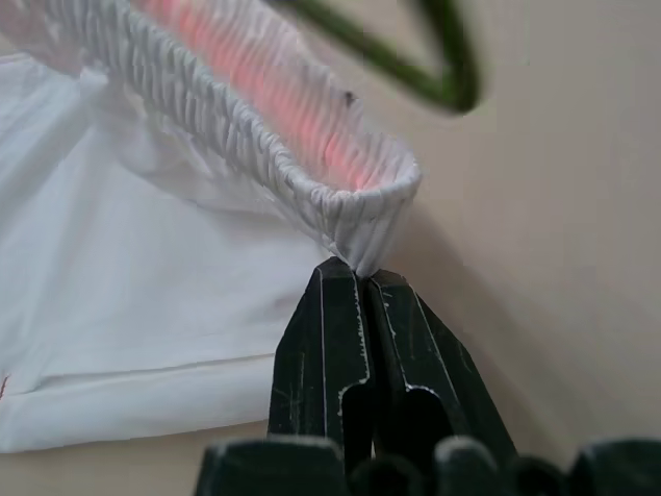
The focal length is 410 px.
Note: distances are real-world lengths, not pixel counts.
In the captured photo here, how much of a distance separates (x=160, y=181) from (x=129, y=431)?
101mm

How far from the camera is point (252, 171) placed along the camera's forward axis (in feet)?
0.307

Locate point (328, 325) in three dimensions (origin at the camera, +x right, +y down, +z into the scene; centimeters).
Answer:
(0.0, 1.2, 6.6)

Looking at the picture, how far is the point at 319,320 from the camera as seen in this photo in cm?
6.7

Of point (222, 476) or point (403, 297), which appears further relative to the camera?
point (403, 297)

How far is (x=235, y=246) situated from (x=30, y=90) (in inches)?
6.83

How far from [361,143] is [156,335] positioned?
4.68 inches

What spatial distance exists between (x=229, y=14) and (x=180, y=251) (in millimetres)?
92

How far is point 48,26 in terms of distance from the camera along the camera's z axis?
0.125m

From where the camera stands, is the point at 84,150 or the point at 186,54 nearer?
the point at 186,54

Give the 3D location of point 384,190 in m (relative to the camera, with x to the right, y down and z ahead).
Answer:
(0.010, -0.010, 0.074)

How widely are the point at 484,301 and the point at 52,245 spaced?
18.9 centimetres

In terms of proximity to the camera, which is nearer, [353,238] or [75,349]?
[353,238]

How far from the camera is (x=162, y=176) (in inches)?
6.94

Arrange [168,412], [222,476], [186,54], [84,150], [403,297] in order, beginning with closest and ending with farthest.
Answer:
[222,476] < [403,297] < [186,54] < [168,412] < [84,150]

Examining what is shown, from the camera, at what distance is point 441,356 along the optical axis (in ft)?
0.206

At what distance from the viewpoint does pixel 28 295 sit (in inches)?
7.57

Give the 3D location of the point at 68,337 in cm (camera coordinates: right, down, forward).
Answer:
(-11.5, 3.9, 17.7)

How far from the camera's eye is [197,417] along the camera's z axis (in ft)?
0.463

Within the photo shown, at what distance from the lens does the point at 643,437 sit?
11.3cm

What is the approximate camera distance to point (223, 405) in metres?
0.140

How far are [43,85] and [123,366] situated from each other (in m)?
0.166

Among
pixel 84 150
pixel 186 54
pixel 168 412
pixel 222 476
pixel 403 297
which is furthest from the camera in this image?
pixel 84 150
